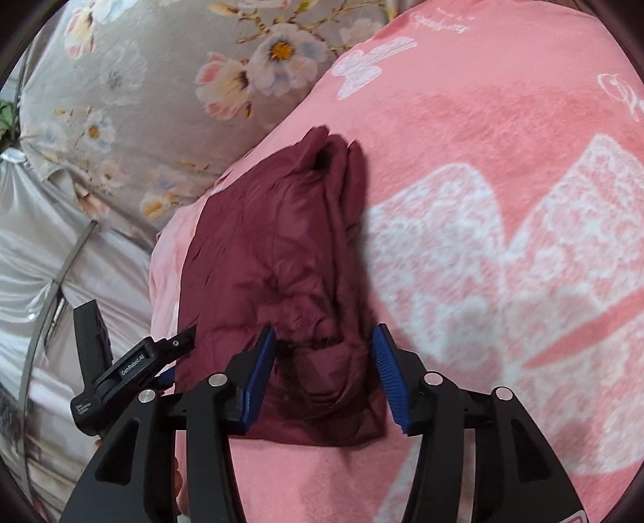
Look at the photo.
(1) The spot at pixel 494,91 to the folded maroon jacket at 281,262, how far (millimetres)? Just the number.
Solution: 240
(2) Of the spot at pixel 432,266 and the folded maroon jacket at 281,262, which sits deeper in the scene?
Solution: folded maroon jacket at 281,262
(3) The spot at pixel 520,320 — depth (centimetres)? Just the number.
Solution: 8
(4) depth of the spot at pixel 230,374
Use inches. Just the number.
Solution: 3
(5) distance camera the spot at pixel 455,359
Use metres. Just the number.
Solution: 0.10
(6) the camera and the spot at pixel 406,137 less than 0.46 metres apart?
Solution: yep
